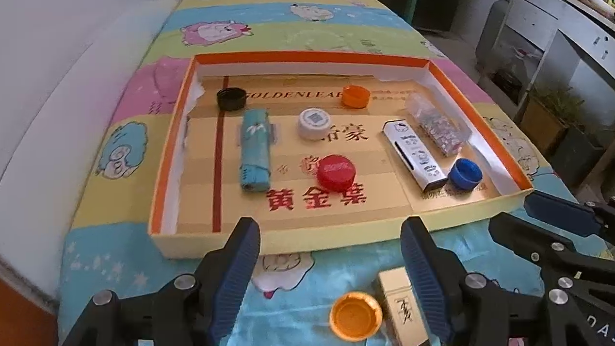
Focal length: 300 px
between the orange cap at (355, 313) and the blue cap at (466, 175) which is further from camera The blue cap
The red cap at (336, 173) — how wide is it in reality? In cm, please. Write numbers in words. Three centimetres
